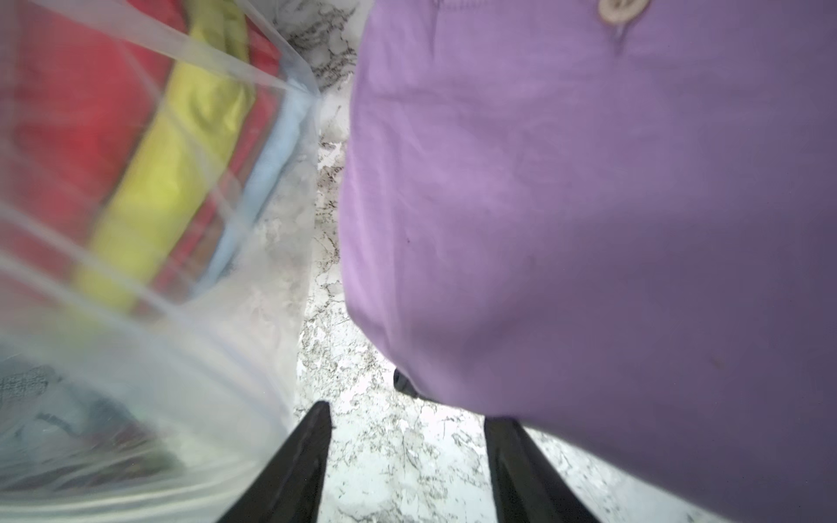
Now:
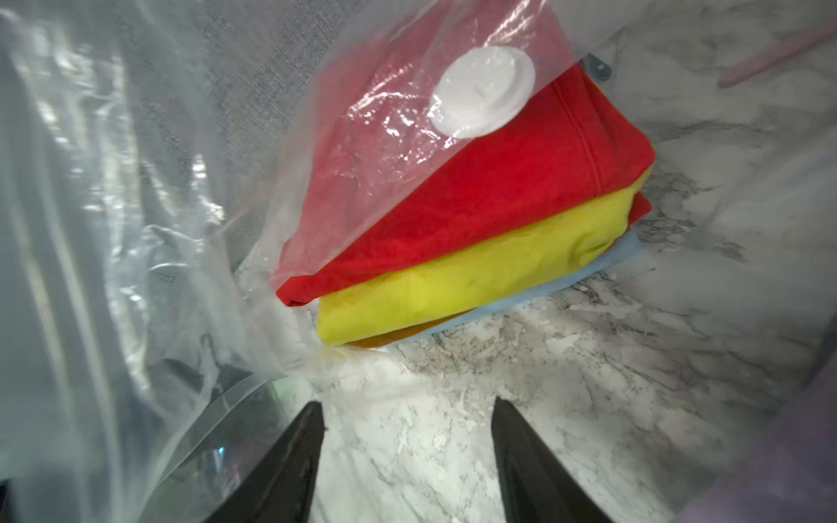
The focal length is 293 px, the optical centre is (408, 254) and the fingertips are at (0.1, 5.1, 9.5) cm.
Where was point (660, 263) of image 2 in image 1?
[343, 98]
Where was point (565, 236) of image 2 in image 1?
[177, 106]
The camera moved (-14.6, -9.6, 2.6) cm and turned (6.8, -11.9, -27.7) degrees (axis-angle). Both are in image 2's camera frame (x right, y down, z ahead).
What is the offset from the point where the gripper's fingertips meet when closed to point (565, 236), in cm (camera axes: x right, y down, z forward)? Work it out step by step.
Match in image 1: (177, 106)
Lens distortion: small
Without the rotation = (177, 106) rotated by (-6.8, 11.9, 27.7) degrees = (340, 97)
Parallax in x = 340 − 565 = -225 px
Pixels from centre = 340 − 408 = -68 px
Depth = (focal length × move right − pixels from centre × move ahead) / parallax = (293 × (-14.6) − (-68) × 2.6) / (-225) = (-4277.8 − (-176.8)) / (-225) = -4101 / (-225) = 18.2 cm
Right of the camera = (x − centre x) × depth / focal length = (565 − 408) × 18.2 / 293 = 9.8 cm
Down from the camera = (y − centre y) × depth / focal length = (236 − 254) × 18.2 / 293 = -1.1 cm
Offset = (right, down, depth) − fingertips = (9.8, -1.1, 18.2) − (0.1, 5.1, 9.5) = (9.7, -6.2, 8.7) cm
Would the fingertips close on that exact spot? no
